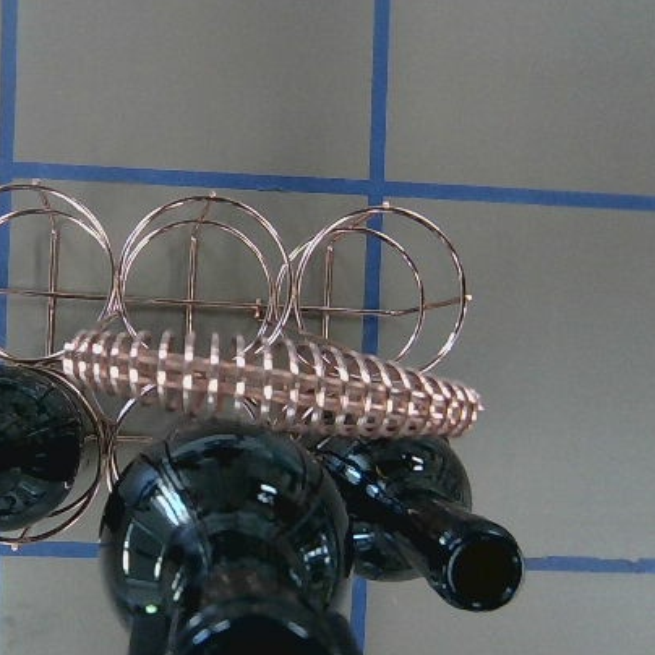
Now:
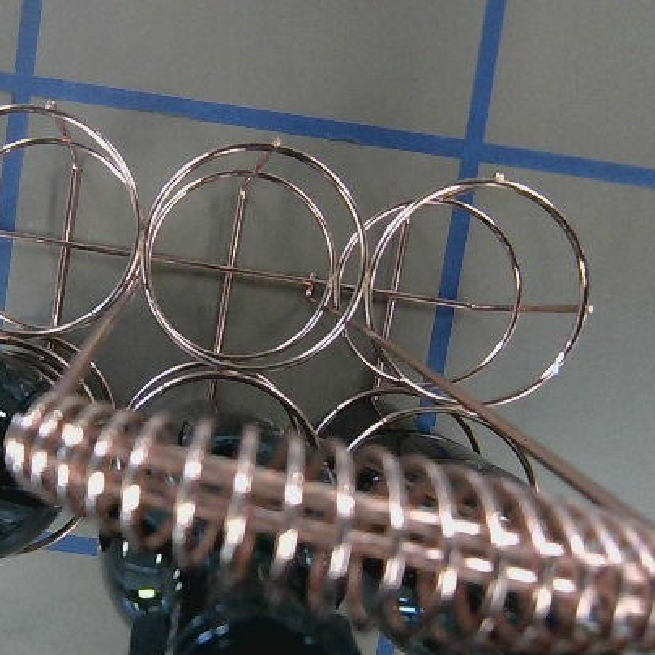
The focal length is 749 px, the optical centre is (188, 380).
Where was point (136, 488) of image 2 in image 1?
[132, 372]
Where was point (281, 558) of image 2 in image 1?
[210, 398]
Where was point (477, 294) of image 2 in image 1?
[394, 303]
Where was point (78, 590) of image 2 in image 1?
[88, 590]
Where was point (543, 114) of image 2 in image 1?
[429, 153]
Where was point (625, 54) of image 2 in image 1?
[487, 100]
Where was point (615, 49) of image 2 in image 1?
[479, 97]
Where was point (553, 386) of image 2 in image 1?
[468, 372]
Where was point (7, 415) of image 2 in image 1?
[27, 410]
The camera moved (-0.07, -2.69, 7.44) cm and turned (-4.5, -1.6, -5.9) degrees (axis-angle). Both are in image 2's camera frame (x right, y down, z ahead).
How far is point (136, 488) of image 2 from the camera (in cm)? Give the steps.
Match in image 1: (132, 372)
Lens distortion: small
With the camera's turn undone = (132, 372) rotated by (4.5, 1.6, 5.9) degrees = (157, 308)
Parallax in y = 308 - 488 = -180 px
Pixels from centre = 308 - 380 = -72 px
Depth = (focal length × move down - pixels from centre × move ahead) / parallax = (749 × (-2.69) - (-72) × 7.44) / (-180) = (-2014.81 - (-535.68)) / (-180) = -1479.13 / (-180) = 8.2 cm
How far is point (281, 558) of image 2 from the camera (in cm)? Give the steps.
Match in image 1: (210, 398)
Lens distortion: small
With the camera's turn undone = (210, 398) rotated by (4.5, 1.6, 5.9) degrees = (232, 342)
Parallax in y = 342 - 558 = -216 px
Pixels from centre = 342 - 380 = -38 px
Depth = (focal length × move down - pixels from centre × move ahead) / parallax = (749 × (-2.69) - (-38) × 7.44) / (-216) = (-2014.81 - (-282.72)) / (-216) = -1732.09 / (-216) = 8.0 cm
